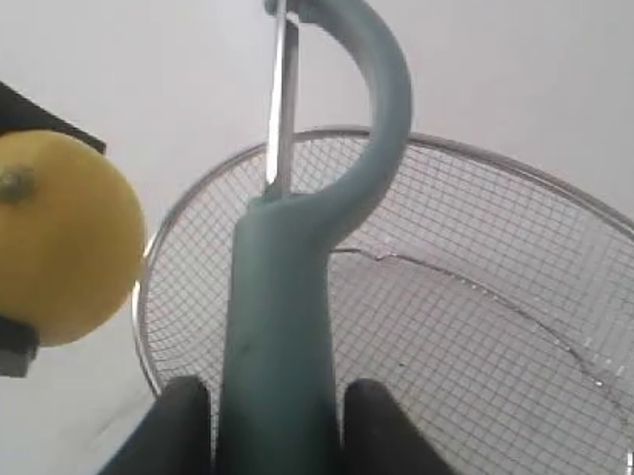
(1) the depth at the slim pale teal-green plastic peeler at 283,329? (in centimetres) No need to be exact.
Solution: 11 cm
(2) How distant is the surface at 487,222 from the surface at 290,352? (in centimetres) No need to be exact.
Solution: 34 cm
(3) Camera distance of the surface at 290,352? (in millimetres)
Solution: 109 mm
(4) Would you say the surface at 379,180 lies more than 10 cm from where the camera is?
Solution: yes
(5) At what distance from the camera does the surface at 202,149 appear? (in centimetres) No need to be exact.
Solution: 53 cm
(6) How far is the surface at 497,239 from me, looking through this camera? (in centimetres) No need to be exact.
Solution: 44 cm
